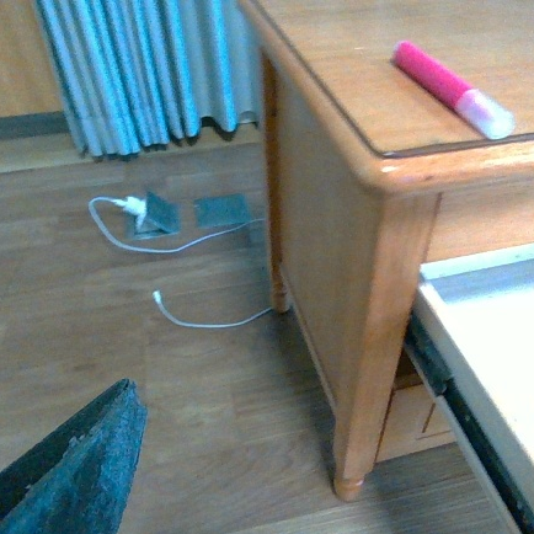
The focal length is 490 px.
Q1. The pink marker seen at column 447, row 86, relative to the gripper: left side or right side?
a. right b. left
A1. a

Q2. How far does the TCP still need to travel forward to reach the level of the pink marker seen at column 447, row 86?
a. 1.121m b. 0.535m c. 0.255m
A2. c

